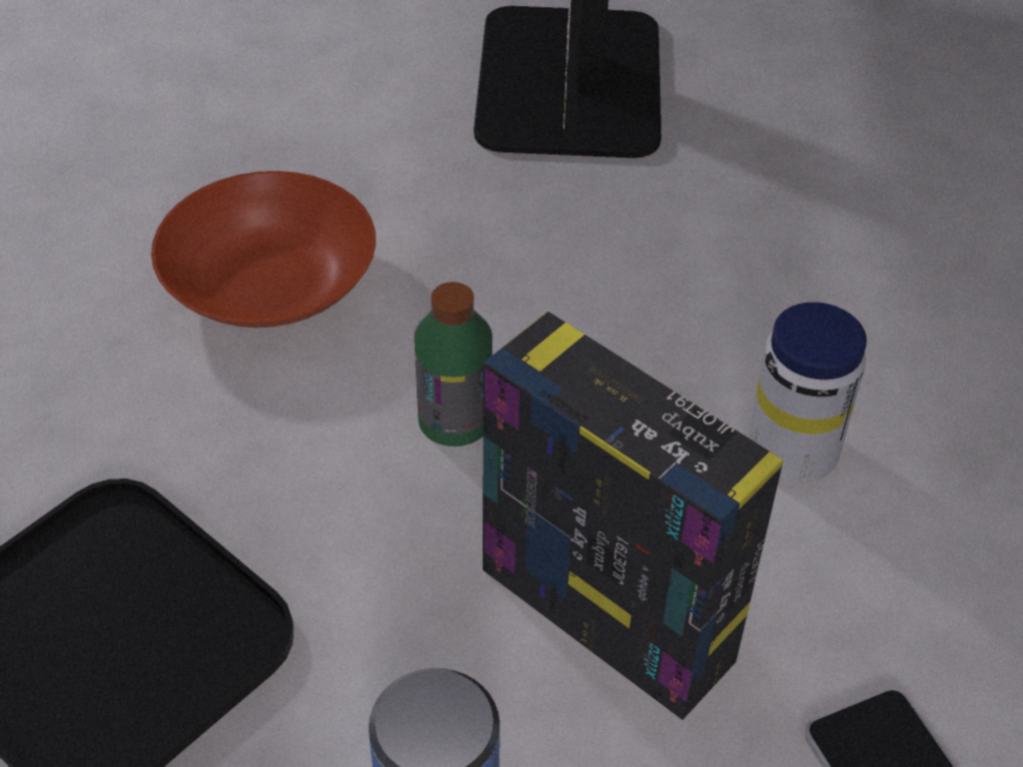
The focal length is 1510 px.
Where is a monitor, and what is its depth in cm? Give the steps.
Location: (537, 81)
Edge pixels: (479, 78), (659, 78)
Apparent size = 659 - 479 = 180 px
True size ≈ 17.0 cm
Distance = focal length × true size / apparent size = 1510 × 17.0 / 180 = 142.6 cm
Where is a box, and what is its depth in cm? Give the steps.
Location: (621, 509)
Edge pixels: (483, 431), (750, 601)
Apparent size = √((750 - 483)² + (601 - 431)²) = 317 px
True size ≈ 19.6 cm
Distance = focal length × true size / apparent size = 1510 × 19.6 / 317 = 93.4 cm
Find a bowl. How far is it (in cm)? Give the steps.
Location: (264, 248)
Edge pixels: (152, 249), (375, 249)
Apparent size = 375 - 152 = 223 px
True size ≈ 17.8 cm
Distance = focal length × true size / apparent size = 1510 × 17.8 / 223 = 120.5 cm
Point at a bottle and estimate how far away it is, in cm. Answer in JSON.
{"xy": [452, 367], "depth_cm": 105.7}
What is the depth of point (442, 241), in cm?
127.3
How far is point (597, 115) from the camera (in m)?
1.38
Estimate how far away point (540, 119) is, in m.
1.37
